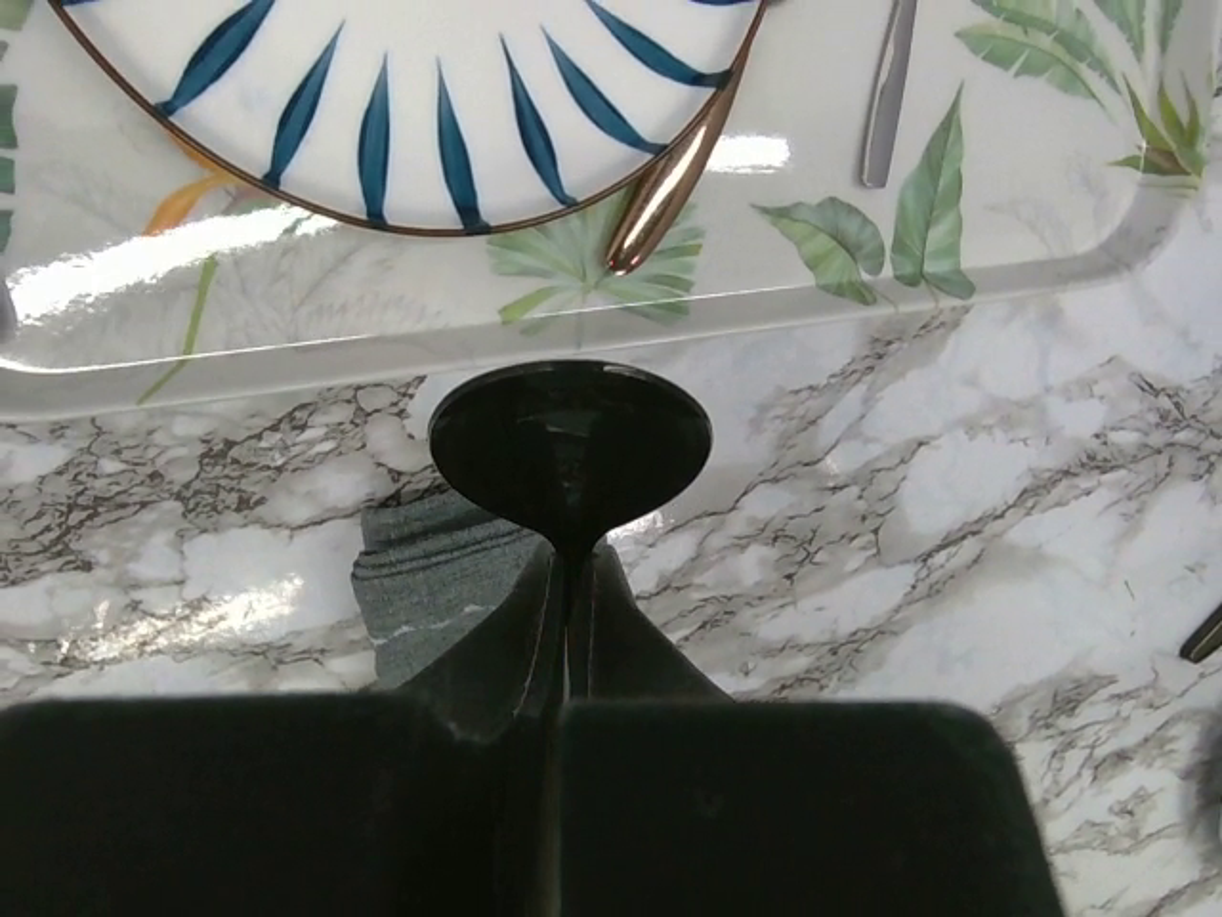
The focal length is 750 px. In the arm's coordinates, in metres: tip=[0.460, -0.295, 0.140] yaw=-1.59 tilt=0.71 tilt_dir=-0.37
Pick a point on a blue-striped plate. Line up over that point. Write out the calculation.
Blue-striped plate: at (409, 115)
Going straight down, the gripper lands at: (501, 454)
Offset right in the picture ~ -0.026 m
Offset up in the picture ~ 0.103 m
Picture right, in the arm's axes = (cos(yaw), sin(yaw)) = (cos(-1.59), sin(-1.59)) = (-0.019, -1.000)
Picture up, in the arm's axes = (-sin(yaw), cos(yaw)) = (1.000, -0.019)
Move = offset right * picture right + offset up * picture up = -0.026 * (-0.019, -1.000) + 0.103 * (1.000, -0.019) = (0.103, 0.024) m
Target = tip + move = (0.460, -0.295) + (0.103, 0.024) = (0.563, -0.271) m
Length of the move = sqrt(0.103**2 + 0.024**2) = 0.106 m
Lined up to begin with (within 0.02 m)? 0.106 >= 0.02, so no
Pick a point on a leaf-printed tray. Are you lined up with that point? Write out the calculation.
Leaf-printed tray: at (167, 285)
Going straight down, the gripper lands at: (501, 454)
Offset right in the picture ~ -0.096 m
Offset up in the picture ~ 0.056 m
Picture right, in the arm's axes = (cos(yaw), sin(yaw)) = (cos(-1.59), sin(-1.59)) = (-0.019, -1.000)
Picture up, in the arm's axes = (-sin(yaw), cos(yaw)) = (1.000, -0.019)
Move = offset right * picture right + offset up * picture up = -0.096 * (-0.019, -1.000) + 0.056 * (1.000, -0.019) = (0.058, 0.095) m
Target = tip + move = (0.460, -0.295) + (0.058, 0.095) = (0.518, -0.200) m
Length of the move = sqrt(0.058**2 + 0.095**2) = 0.111 m
Lined up (within 0.02 m)? 0.111 >= 0.02, so no
